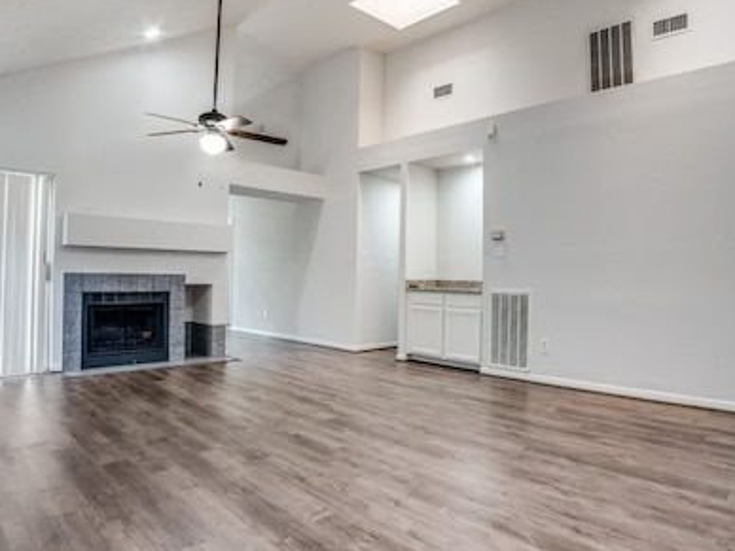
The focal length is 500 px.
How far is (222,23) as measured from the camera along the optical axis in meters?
6.41

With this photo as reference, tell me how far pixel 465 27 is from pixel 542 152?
2761mm

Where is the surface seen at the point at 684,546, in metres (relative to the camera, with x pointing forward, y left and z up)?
(1.84, -1.27, -1.08)

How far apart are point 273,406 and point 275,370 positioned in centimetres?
165

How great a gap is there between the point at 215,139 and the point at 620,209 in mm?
3968

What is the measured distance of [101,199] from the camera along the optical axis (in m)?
5.88

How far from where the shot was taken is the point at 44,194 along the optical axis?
567 centimetres

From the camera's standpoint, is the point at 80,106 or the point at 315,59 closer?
the point at 80,106

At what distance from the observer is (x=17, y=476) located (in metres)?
2.75

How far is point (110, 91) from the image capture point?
596 cm

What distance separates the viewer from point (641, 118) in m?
4.38

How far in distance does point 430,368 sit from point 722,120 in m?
3.84

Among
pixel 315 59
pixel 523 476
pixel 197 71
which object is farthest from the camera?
pixel 315 59

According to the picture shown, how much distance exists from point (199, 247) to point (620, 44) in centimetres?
538

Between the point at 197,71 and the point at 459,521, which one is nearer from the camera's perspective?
the point at 459,521

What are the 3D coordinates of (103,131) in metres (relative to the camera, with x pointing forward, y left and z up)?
(5.90, 2.89, 1.58)

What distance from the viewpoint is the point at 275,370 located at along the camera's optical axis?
581 centimetres

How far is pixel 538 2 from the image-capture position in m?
6.03

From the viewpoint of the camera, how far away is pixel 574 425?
3527mm

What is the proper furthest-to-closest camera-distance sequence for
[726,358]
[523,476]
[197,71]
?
[197,71] → [726,358] → [523,476]

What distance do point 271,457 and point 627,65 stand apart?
5.28 metres

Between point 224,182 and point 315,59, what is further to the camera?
point 315,59

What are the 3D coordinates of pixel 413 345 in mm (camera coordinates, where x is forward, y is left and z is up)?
(6493, -647, -935)
